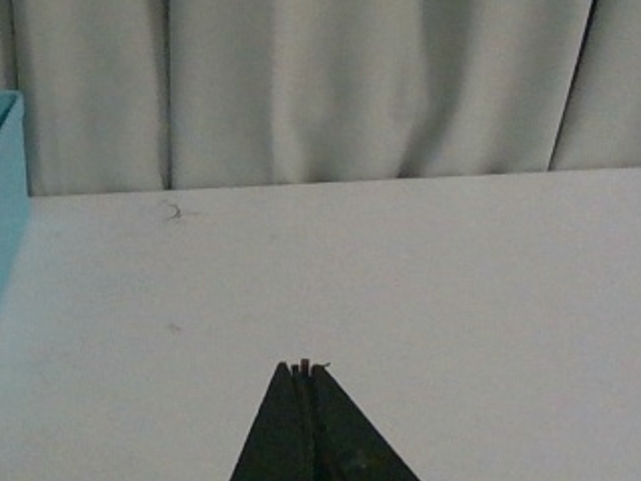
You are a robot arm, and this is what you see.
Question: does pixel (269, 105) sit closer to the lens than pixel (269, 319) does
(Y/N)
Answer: N

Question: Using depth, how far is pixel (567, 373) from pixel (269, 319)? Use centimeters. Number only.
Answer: 18.2

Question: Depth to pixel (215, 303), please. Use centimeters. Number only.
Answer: 53.5

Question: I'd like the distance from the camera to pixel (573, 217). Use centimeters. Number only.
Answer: 64.9

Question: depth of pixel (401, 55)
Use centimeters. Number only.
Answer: 61.8

